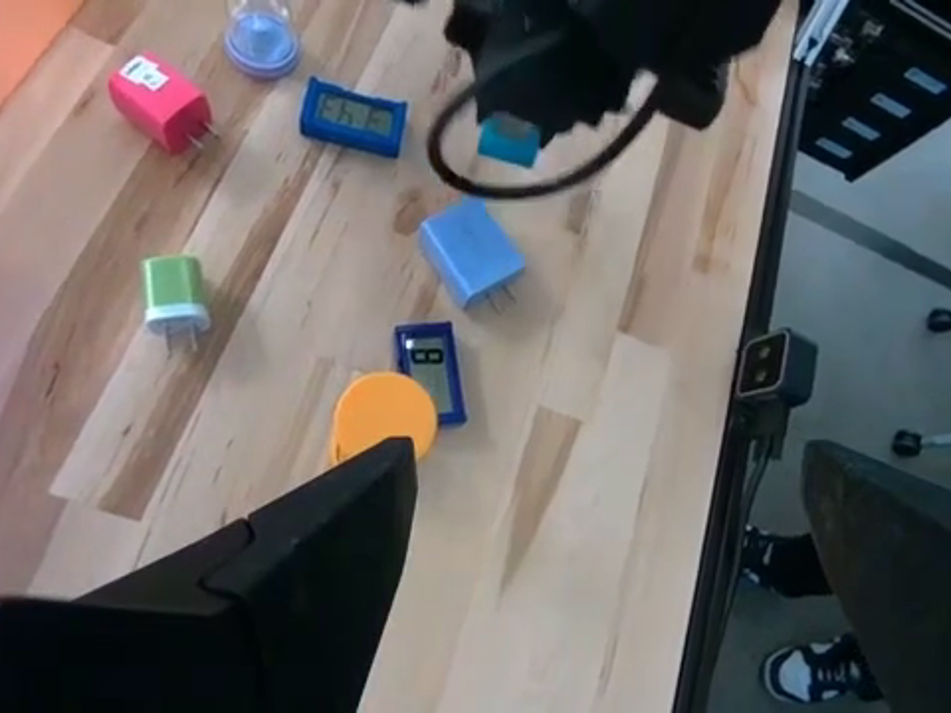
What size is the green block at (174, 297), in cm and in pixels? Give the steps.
Real span ≈ 3.8 cm
Edges: (171, 257), (177, 330)
Span in the image = √((177 − 171)² + (330 − 257)²) = 73 px
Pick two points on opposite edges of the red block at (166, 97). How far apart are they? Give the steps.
Real span ≈ 4.1 cm
Edges: (136, 128), (186, 77)
Span in the image = √((186 − 136)² + (128 − 77)²) = 71 px
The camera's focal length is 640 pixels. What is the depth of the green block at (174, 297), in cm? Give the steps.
Distance = focal length × real span / span in the image = 640 × 3.8 / 73 = 33.3 cm
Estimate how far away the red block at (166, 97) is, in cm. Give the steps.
Distance = focal length × real span / span in the image = 640 × 4.1 / 71 = 37.0 cm
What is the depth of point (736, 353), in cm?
46.6
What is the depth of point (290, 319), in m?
0.373
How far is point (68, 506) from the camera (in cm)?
31.4
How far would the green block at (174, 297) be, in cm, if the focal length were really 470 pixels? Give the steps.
Distance = focal length × real span / span in the image = 470 × 3.8 / 73 = 24.5 cm
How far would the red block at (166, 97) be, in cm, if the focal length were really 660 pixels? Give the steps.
Distance = focal length × real span / span in the image = 660 × 4.1 / 71 = 38.1 cm
